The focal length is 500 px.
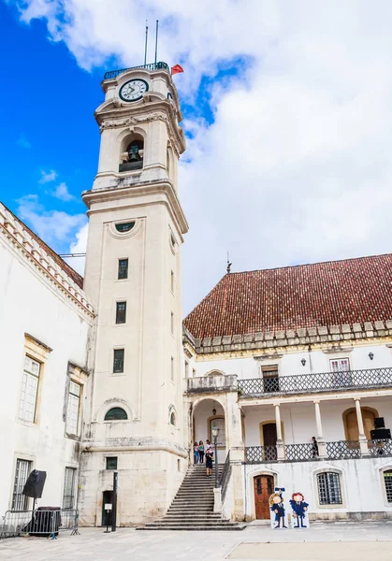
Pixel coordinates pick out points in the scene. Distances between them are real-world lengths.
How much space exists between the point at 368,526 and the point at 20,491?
12065mm

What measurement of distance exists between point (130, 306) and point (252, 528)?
34.7 feet

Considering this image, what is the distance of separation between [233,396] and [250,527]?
6730 millimetres

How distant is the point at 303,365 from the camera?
26547mm

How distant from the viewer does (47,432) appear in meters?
18.1

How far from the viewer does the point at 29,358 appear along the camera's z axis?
57.4 ft

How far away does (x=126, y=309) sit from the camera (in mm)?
22906

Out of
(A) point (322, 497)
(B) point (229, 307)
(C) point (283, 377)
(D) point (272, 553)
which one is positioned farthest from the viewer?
(B) point (229, 307)

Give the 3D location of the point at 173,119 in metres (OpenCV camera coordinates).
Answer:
(-1.30, -9.32, 28.62)

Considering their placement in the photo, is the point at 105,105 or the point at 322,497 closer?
the point at 322,497

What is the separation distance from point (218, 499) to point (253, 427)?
7.27 m

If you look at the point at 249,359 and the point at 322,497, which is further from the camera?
the point at 249,359

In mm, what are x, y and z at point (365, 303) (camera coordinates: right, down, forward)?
(9611, 1301, 28141)

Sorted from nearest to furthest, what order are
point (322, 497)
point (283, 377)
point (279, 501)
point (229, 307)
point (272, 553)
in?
point (272, 553) < point (279, 501) < point (322, 497) < point (283, 377) < point (229, 307)

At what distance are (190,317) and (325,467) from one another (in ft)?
40.7

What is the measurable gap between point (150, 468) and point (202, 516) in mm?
2725

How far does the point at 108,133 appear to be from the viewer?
27578 millimetres

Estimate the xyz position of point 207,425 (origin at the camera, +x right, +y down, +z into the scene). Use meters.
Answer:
(0.59, 7.61, 25.94)

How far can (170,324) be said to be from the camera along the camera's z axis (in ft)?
78.4

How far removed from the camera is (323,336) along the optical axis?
87.6ft

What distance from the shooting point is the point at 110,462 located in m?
20.4

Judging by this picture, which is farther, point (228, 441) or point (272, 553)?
point (228, 441)

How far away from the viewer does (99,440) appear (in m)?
20.7
